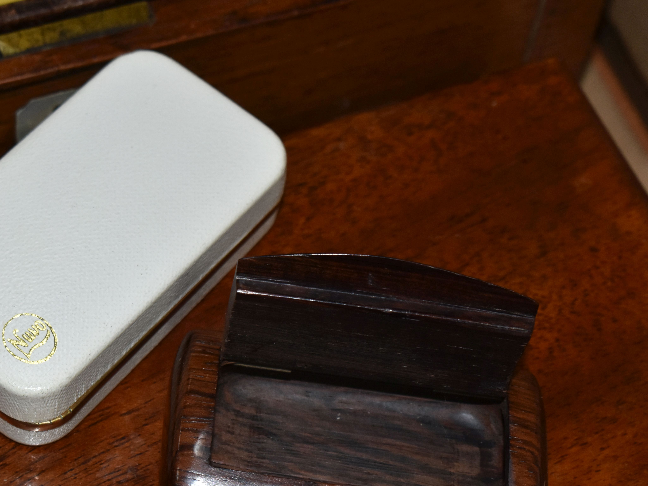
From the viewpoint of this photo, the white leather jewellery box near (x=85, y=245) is 324 mm away.
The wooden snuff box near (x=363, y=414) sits 322 mm from the camera.
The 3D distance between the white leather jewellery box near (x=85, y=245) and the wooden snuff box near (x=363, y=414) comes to 73 mm.
